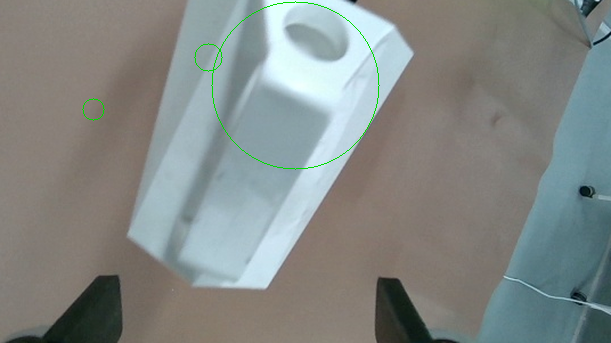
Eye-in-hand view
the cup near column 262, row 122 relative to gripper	0 inches to the right, 3 inches up and 0 inches forward
